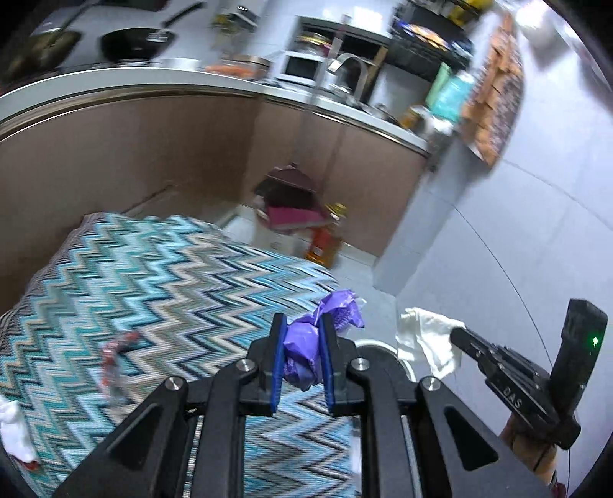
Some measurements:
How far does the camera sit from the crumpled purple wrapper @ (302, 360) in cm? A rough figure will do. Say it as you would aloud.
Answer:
Ten centimetres.
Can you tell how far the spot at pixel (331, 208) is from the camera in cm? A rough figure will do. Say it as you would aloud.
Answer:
One hundred ten centimetres.
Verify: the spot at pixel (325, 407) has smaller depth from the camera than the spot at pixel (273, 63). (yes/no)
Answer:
Yes.
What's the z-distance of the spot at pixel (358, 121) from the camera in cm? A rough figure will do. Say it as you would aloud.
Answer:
Ninety-seven centimetres.
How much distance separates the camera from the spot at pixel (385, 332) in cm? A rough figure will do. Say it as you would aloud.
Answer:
One hundred two centimetres.
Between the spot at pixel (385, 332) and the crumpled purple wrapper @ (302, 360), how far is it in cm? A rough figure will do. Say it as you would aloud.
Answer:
One hundred four centimetres.
